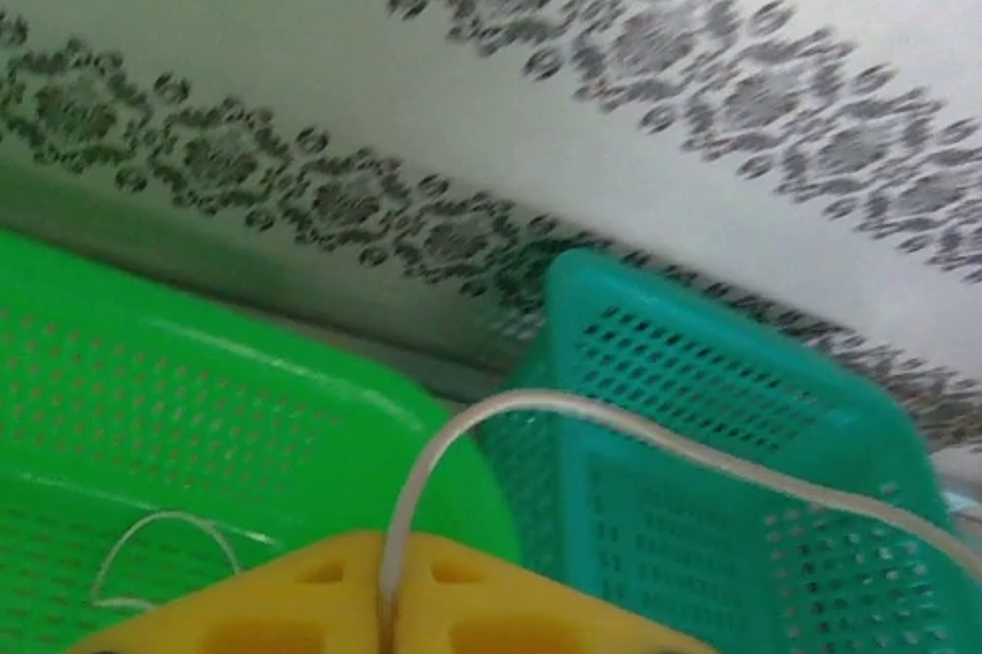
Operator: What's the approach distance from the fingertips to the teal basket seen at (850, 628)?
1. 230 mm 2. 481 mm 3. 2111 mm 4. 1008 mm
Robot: 1
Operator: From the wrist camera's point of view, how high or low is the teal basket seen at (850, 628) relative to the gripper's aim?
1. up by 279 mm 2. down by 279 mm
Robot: 2
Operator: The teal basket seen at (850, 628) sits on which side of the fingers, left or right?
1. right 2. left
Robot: 1
